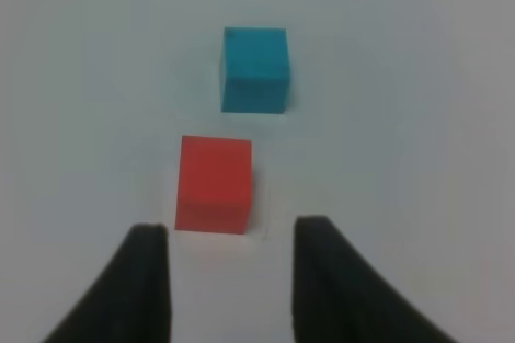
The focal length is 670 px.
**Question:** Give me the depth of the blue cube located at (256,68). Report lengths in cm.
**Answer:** 41.0cm

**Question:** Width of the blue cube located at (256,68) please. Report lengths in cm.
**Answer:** 4.3cm

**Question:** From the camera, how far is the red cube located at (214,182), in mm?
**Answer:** 362mm

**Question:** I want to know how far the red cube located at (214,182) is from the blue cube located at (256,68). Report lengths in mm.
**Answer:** 84mm

